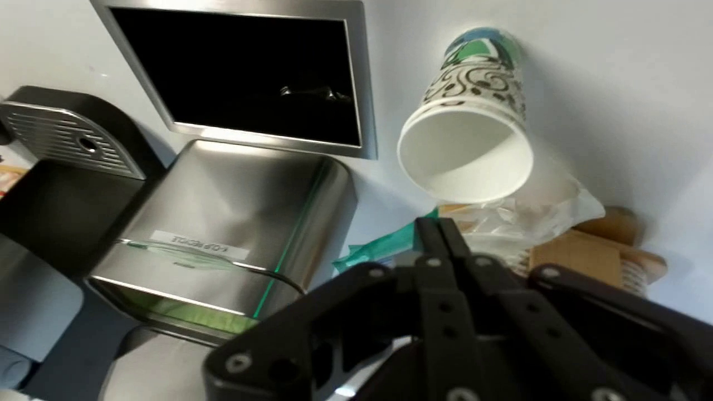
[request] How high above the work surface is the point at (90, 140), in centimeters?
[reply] 4.5
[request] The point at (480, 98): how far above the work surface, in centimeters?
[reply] 11.0
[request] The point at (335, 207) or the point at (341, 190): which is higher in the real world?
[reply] point at (335, 207)
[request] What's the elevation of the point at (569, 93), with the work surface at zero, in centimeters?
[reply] 0.0
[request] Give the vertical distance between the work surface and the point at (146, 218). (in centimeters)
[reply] 13.9
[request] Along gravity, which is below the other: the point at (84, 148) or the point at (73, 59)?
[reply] point at (73, 59)
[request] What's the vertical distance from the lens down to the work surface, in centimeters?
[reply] 31.7
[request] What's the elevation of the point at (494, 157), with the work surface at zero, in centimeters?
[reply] 9.0
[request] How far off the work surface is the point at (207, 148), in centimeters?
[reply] 2.1
